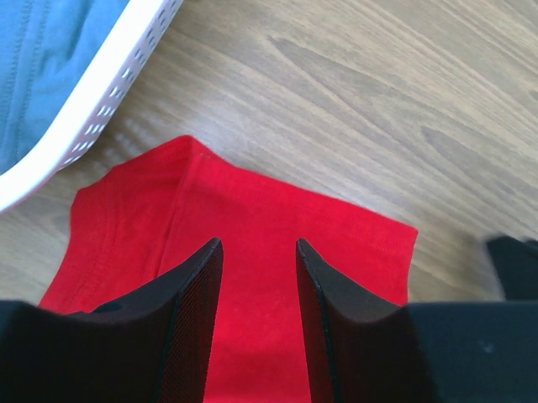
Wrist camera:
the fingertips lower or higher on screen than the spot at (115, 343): higher
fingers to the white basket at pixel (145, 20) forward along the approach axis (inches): 2.0
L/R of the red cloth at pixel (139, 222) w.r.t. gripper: left
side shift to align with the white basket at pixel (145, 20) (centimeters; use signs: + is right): -4.1
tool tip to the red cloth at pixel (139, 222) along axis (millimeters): 41
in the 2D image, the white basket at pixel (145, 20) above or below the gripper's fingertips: above
